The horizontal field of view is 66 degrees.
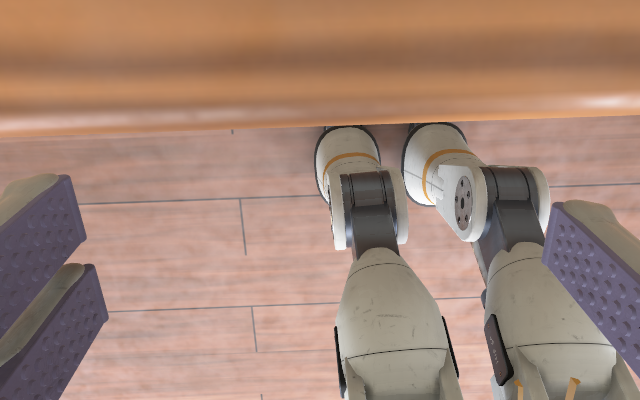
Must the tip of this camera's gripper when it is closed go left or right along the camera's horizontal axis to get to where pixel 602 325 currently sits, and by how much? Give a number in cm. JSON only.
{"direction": "right", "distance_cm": 6.2}

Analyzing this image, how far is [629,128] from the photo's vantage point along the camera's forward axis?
98.9 cm

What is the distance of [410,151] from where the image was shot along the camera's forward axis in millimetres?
886

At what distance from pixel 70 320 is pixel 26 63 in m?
0.11

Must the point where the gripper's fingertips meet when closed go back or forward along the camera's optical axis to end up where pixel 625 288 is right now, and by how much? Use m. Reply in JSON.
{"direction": "back", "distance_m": 0.032}

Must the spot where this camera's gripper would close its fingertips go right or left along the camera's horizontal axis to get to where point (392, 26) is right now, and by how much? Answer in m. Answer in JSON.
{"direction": "right", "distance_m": 0.026}

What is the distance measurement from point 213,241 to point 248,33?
93.7 cm

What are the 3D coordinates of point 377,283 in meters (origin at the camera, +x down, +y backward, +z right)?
(0.079, -0.470, 0.054)

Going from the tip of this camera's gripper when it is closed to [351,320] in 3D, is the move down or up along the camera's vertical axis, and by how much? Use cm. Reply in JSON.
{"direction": "down", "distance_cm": 9.9}

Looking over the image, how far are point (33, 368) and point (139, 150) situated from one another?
3.070 feet

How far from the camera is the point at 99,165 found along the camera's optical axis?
994 millimetres

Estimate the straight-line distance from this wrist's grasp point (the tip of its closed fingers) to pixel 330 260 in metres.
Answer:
0.98

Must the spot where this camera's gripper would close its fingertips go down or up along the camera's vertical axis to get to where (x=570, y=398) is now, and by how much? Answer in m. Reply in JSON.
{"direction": "down", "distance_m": 0.118}

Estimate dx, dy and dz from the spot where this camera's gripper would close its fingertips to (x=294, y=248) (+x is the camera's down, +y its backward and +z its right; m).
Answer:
(0.096, -0.959, -0.056)

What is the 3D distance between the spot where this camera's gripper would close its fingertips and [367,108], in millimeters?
76

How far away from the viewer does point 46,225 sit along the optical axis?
0.361 feet

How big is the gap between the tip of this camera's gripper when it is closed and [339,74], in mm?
76

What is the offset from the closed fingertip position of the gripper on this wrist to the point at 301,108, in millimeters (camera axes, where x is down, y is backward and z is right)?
(-46, -57, -7)

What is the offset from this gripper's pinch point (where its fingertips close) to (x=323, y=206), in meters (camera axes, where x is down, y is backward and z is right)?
(0.003, -0.915, 0.008)

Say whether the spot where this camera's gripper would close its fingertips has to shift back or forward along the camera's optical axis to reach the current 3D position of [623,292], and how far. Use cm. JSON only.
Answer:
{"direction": "back", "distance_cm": 3.2}
